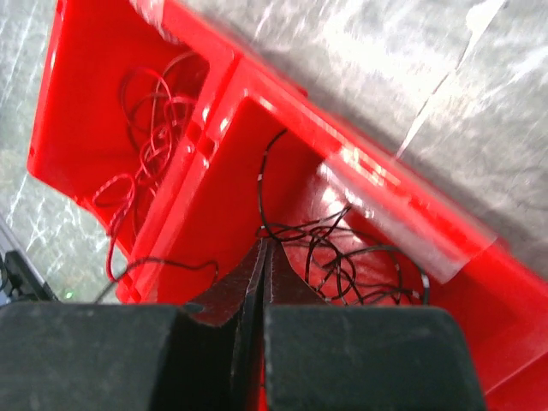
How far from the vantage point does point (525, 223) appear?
14.2 centimetres

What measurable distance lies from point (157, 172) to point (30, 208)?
29.8 centimetres

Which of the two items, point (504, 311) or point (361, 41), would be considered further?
point (361, 41)

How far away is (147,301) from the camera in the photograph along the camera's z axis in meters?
0.165

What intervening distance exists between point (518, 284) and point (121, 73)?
221 mm

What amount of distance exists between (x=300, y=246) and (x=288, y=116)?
105 mm

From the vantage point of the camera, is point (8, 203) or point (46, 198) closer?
point (46, 198)

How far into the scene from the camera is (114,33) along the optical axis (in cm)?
18.5

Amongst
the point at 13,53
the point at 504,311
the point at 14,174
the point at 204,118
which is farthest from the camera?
the point at 14,174

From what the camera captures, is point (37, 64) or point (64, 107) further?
point (37, 64)

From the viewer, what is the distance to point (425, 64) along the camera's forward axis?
154mm

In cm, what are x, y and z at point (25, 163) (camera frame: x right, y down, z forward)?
(-30.4, -4.8, 39.6)

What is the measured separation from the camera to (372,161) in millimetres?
94

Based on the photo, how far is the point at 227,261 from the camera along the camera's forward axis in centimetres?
19.2

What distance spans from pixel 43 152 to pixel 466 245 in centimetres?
23.5

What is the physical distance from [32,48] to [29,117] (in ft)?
0.245

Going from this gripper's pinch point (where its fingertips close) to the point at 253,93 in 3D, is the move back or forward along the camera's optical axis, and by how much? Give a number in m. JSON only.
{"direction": "back", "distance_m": 0.037}

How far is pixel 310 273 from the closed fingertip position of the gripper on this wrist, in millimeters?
57

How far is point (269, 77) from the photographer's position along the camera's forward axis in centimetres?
10.9

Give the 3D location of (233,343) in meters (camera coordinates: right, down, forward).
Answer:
(-0.007, 0.021, 0.051)

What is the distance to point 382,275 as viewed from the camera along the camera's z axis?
0.570 ft

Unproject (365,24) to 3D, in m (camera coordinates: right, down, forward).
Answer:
(0.042, -0.089, 0.166)

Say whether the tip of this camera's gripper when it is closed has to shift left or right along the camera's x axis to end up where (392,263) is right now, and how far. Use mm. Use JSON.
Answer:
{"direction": "right", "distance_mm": 62}

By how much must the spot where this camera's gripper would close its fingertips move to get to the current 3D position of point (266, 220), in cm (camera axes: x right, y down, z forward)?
(-0.2, -0.9, 3.9)

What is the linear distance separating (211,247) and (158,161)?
8.1 centimetres

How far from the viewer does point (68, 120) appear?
8.03 inches

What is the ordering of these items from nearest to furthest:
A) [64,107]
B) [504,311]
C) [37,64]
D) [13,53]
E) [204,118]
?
[504,311], [204,118], [64,107], [37,64], [13,53]
